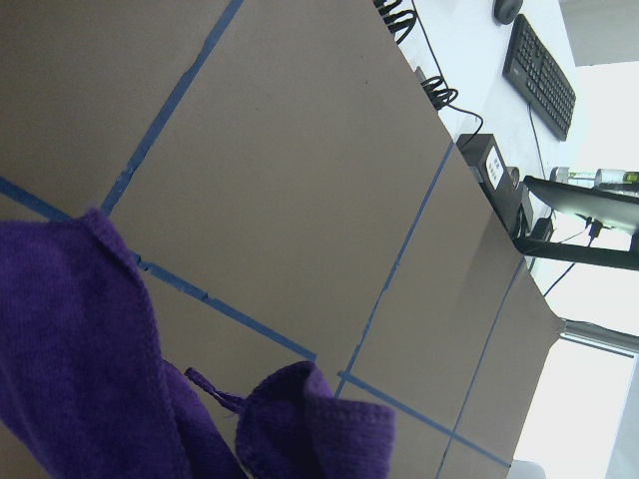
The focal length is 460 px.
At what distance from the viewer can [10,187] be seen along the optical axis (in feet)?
1.08

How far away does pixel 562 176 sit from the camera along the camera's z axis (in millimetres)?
1368

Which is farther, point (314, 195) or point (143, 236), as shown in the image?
point (314, 195)

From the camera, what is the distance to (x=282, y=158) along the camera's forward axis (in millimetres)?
502

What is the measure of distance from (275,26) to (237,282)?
10.42 inches

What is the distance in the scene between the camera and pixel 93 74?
0.36 meters

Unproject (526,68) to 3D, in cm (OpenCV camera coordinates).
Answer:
(48.5, -40.9, 108.9)

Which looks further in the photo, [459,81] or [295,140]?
[459,81]

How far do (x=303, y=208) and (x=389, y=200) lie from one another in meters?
0.17

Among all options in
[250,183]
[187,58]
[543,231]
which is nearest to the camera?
[187,58]

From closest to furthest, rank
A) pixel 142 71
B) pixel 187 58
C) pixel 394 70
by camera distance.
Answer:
1. pixel 142 71
2. pixel 187 58
3. pixel 394 70

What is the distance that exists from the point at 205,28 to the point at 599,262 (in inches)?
37.59

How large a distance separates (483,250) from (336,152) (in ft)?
1.49

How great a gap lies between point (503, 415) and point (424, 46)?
33.10 inches

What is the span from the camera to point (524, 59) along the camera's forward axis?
1073mm

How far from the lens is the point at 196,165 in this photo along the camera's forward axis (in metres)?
0.43

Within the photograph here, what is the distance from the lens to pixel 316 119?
20.83 inches

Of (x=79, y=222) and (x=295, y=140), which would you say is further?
(x=295, y=140)

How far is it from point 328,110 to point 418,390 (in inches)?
19.79

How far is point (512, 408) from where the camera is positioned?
1.13m

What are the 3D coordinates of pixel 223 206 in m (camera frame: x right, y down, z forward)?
(-0.096, -0.036, 0.459)

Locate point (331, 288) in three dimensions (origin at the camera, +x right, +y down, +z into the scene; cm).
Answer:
(1.5, 6.0, 59.3)

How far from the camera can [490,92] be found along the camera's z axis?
1014 mm
